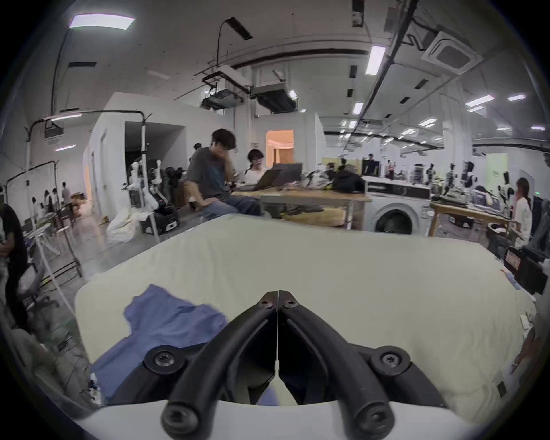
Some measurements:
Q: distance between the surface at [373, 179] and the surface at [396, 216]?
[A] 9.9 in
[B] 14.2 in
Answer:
[B]
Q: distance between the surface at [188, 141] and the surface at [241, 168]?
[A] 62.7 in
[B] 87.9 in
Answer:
[B]
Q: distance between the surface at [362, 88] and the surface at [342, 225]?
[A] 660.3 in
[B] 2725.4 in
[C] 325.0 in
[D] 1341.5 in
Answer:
[C]
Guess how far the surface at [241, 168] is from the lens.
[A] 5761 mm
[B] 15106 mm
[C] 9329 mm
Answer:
[A]
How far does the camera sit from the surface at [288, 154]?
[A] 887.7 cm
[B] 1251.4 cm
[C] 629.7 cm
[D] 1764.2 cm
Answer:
[C]
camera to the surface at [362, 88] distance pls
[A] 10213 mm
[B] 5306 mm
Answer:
[B]
